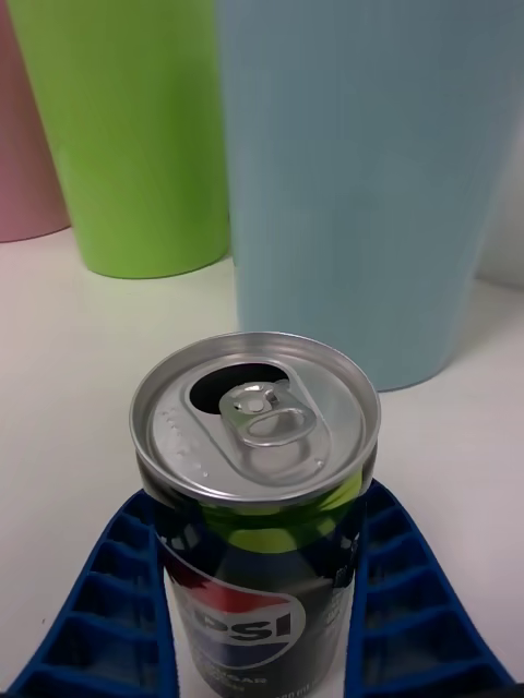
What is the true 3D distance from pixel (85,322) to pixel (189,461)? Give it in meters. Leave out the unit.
0.261
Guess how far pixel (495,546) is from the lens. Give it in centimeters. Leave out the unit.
17.0
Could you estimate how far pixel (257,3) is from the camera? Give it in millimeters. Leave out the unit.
162
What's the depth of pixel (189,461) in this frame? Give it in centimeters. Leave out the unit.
9.3
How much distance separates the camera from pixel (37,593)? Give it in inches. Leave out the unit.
6.2
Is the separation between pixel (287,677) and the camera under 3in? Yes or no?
No
